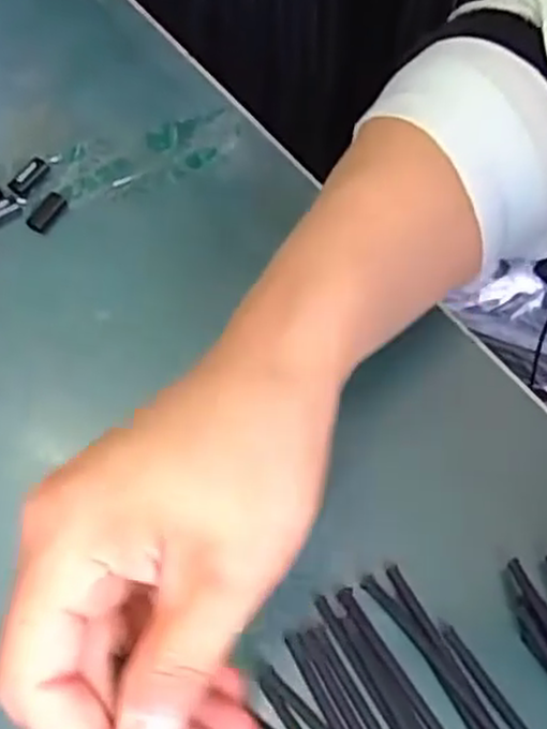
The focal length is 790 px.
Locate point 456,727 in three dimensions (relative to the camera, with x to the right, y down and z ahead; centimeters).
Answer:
(6.1, 12.2, 26.5)

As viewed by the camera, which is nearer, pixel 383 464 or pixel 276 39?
pixel 383 464

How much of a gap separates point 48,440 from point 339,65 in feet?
1.368

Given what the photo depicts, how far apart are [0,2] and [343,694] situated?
38.6 cm

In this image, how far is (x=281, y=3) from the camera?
571mm

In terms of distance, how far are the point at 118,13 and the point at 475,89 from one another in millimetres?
226

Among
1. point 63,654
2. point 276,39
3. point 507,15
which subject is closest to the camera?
point 63,654

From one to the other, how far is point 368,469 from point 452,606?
0.057 meters

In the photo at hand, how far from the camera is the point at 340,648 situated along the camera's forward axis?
0.275 metres

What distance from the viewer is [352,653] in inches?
10.80

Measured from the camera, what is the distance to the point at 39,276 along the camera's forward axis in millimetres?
349

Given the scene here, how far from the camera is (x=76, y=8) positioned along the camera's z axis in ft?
1.379

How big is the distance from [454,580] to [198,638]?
0.122m

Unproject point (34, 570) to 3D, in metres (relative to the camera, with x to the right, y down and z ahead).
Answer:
(-0.058, 0.051, 0.191)

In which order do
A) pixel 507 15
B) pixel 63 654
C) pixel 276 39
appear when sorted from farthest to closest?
pixel 276 39 → pixel 507 15 → pixel 63 654

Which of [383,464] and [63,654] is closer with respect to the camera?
[63,654]

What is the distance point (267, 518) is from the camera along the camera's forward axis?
0.203 metres

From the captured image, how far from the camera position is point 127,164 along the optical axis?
1.218 feet

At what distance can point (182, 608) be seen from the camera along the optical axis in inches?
7.72

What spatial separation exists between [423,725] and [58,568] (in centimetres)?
14.6

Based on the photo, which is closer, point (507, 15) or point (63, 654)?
point (63, 654)

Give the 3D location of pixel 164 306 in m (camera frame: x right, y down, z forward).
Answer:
(-0.047, -0.025, 0.342)

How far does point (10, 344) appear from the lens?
0.332 meters
